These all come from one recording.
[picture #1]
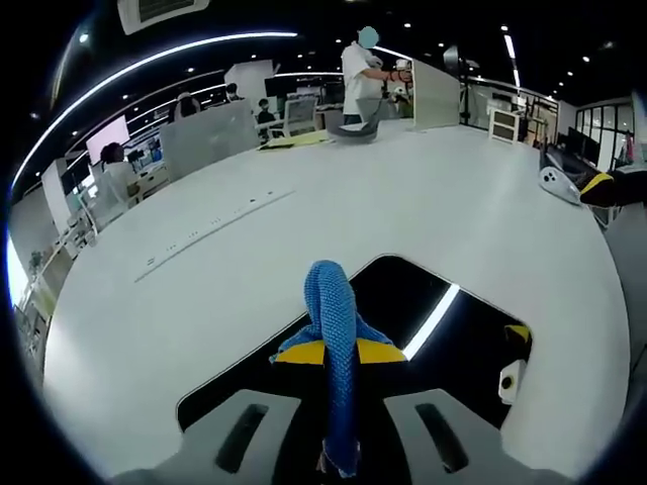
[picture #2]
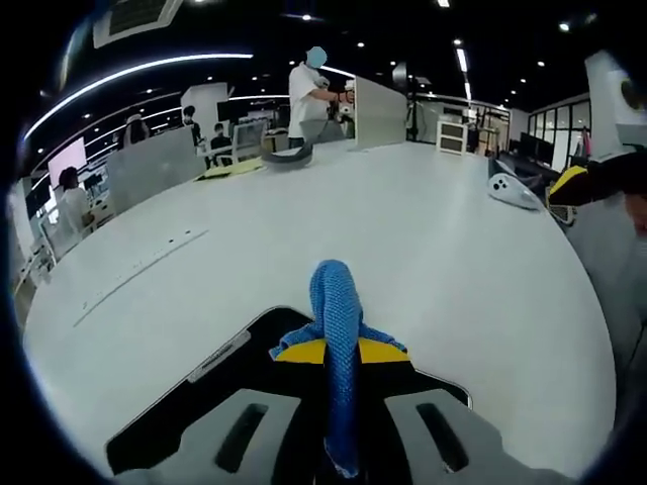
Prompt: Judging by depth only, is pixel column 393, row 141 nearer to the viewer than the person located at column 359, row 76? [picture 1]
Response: yes

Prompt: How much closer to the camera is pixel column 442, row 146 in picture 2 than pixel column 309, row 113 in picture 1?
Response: 49.7 inches

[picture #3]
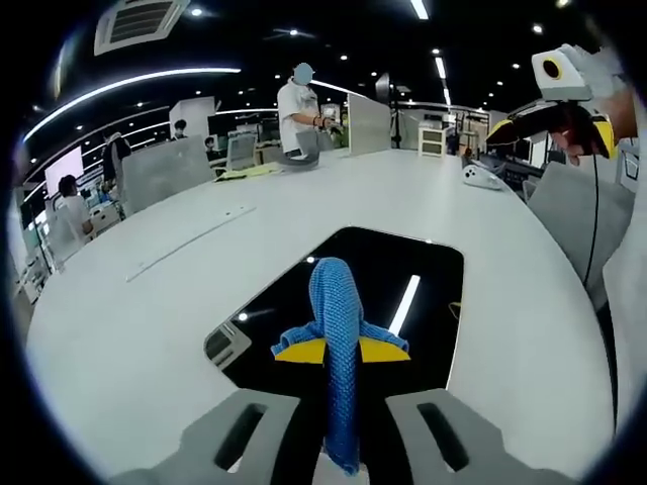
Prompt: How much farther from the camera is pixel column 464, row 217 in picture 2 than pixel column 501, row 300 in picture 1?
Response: 6.3 inches

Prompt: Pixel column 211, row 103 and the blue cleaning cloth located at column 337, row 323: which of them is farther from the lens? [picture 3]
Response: pixel column 211, row 103

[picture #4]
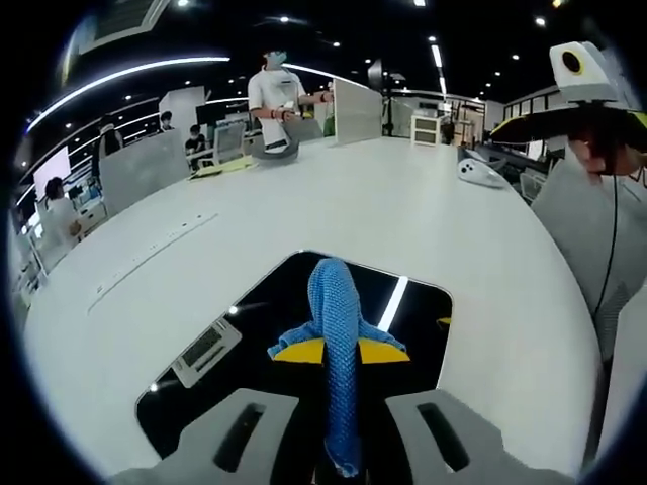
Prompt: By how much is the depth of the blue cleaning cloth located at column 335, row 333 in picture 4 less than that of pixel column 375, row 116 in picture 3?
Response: 44.2 inches

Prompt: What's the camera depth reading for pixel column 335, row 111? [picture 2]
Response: about 53.0 inches

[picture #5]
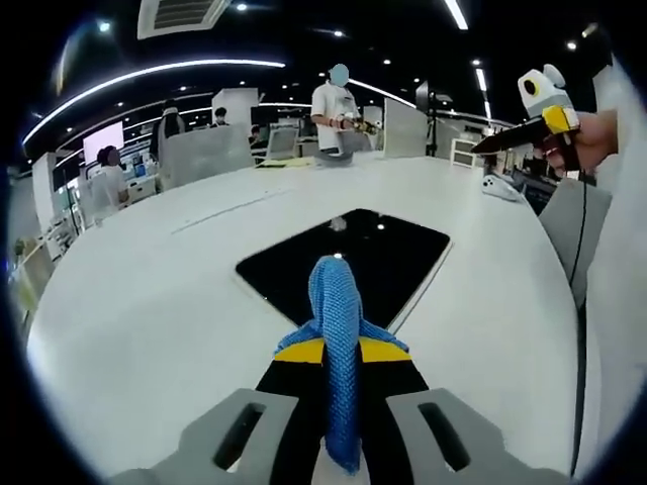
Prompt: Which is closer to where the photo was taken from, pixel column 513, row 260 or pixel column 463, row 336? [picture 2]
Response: pixel column 463, row 336

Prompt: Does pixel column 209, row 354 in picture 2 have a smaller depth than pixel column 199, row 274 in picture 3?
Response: yes

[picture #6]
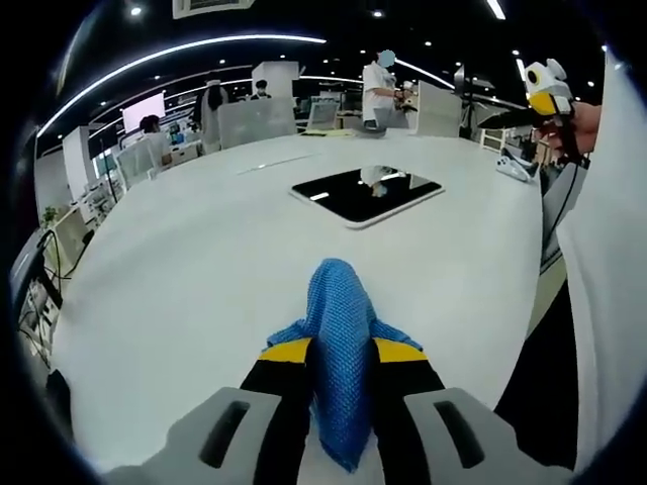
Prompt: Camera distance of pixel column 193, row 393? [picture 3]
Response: about 3.7 inches

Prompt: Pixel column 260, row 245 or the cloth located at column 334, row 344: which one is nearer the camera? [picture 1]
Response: the cloth located at column 334, row 344

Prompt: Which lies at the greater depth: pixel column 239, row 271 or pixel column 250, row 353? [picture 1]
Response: pixel column 239, row 271

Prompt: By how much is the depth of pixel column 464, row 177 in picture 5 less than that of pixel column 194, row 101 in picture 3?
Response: 113.1 inches

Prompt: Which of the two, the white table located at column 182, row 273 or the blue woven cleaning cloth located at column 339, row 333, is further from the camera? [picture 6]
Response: the white table

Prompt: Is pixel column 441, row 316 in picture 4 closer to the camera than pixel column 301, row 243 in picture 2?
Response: yes

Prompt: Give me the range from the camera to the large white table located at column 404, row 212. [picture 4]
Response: about 12.0 inches

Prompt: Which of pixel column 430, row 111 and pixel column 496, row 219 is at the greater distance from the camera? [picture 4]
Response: pixel column 430, row 111

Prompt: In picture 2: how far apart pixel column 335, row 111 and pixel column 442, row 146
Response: about 31.8 inches

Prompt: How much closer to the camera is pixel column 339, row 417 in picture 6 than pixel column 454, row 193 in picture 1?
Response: 8.9 inches

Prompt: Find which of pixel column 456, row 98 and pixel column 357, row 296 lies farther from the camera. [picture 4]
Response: pixel column 456, row 98

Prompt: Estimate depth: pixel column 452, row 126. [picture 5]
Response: about 191.2 inches

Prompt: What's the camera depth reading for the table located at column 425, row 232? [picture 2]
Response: about 10.2 inches

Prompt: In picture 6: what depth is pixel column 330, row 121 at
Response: about 104.0 inches

